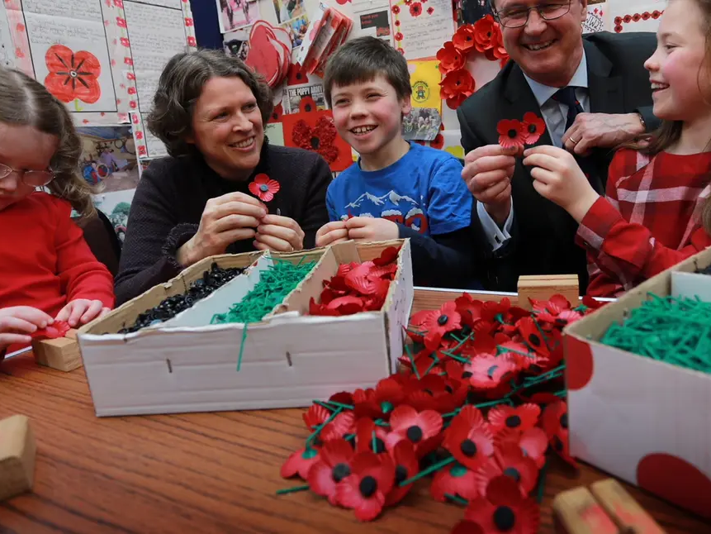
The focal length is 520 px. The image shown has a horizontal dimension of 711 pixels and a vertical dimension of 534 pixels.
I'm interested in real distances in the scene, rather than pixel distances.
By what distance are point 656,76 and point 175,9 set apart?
255 centimetres

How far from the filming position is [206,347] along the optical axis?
709 mm

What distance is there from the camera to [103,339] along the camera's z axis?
2.37 ft

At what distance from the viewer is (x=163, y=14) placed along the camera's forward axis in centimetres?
275

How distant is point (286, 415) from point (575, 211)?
0.71 metres

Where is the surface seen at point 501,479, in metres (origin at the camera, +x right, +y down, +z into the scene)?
(0.13, 0.19, 0.48)

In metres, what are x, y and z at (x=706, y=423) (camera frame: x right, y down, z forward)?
(0.30, 0.13, 0.44)

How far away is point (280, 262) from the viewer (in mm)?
1082

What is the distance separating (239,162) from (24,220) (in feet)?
1.95

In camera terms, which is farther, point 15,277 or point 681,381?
point 15,277

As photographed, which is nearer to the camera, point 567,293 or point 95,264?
point 567,293

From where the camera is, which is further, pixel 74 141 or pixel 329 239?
pixel 74 141

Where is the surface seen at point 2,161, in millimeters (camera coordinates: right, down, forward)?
(-835, -249, 1261)

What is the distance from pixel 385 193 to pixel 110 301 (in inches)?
33.1

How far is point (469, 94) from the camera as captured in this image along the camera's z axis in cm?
227

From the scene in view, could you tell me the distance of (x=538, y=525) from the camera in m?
0.47

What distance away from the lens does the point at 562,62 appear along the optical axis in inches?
57.7

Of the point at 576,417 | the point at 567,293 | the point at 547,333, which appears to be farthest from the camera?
the point at 567,293

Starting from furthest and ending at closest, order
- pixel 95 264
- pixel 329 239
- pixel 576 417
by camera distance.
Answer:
pixel 95 264 > pixel 329 239 > pixel 576 417

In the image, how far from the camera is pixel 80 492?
0.60 metres

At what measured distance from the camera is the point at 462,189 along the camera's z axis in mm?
1561

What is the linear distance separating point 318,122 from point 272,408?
7.19 feet

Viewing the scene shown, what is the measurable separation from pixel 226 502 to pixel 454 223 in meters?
1.11
